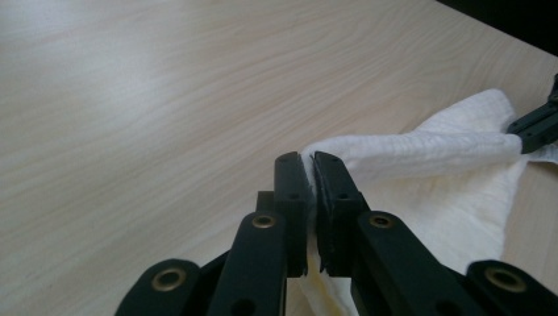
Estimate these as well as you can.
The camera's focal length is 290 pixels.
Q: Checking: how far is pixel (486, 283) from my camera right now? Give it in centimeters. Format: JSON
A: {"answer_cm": 5.5}
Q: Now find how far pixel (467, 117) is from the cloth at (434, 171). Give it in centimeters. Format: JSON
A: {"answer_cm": 9.2}
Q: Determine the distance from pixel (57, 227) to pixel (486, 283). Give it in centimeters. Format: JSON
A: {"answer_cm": 18.1}
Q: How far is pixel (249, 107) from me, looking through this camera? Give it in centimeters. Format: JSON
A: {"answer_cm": 23.1}
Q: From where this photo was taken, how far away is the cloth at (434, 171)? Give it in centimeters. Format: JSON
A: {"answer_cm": 20.2}
